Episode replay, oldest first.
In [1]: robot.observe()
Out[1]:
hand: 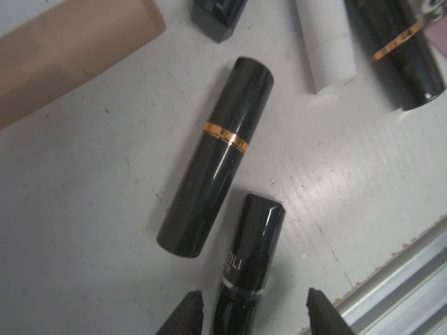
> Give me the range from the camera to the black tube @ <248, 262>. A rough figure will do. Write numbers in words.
Nine centimetres.
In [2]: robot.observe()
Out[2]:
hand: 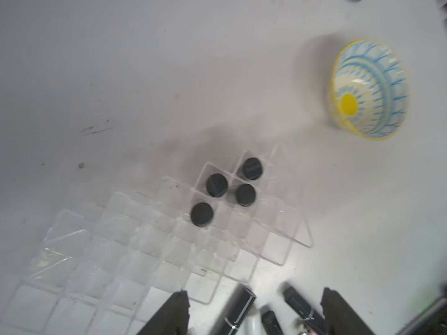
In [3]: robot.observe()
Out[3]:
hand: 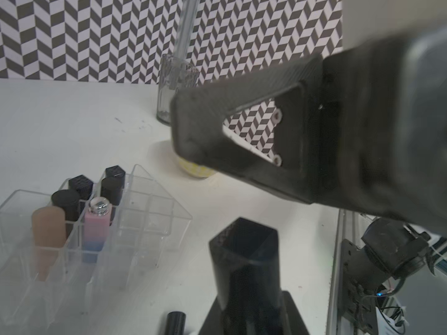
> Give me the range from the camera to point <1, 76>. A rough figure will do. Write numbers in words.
Forty-seven centimetres.
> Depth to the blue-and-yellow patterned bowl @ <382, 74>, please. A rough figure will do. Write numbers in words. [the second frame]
Twenty-eight centimetres.
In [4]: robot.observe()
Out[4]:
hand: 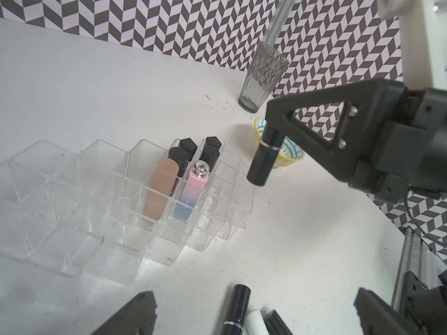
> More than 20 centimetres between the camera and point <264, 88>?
Yes.
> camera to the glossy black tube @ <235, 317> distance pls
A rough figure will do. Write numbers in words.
Twenty centimetres.
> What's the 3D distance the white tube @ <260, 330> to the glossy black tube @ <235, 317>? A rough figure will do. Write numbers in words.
Three centimetres.
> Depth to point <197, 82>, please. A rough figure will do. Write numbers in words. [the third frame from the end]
Twenty-eight centimetres.
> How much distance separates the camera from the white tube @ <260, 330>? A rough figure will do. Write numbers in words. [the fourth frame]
Twenty centimetres.
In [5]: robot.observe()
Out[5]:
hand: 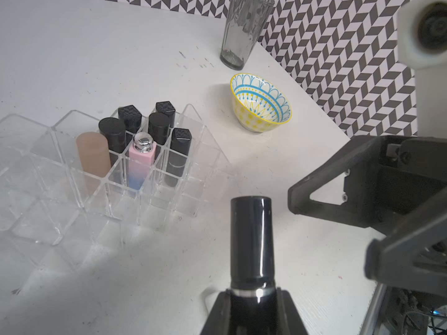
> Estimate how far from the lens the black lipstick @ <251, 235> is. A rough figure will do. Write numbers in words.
Ten centimetres.
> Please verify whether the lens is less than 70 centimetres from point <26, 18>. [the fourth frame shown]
Yes.
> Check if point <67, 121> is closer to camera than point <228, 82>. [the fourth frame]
Yes.
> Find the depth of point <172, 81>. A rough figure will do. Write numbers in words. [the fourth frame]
Fifty-one centimetres.
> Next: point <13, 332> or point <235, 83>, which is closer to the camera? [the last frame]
Point <13, 332>.
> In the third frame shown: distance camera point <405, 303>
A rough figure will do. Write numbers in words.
Thirty-seven centimetres.
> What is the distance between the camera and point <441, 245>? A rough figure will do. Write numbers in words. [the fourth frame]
Forty-nine centimetres.
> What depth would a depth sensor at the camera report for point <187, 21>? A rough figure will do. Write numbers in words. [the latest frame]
Fifty-eight centimetres.
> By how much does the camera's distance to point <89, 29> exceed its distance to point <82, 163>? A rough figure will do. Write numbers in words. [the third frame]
Eighteen centimetres.
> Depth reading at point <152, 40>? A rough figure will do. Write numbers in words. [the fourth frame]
Fifty-five centimetres.
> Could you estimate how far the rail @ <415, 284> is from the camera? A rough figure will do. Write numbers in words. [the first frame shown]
Eleven centimetres.
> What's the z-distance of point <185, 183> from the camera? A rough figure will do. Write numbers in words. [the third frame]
Forty-three centimetres.
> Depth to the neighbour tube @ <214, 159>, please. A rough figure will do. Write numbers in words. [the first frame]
Nine centimetres.
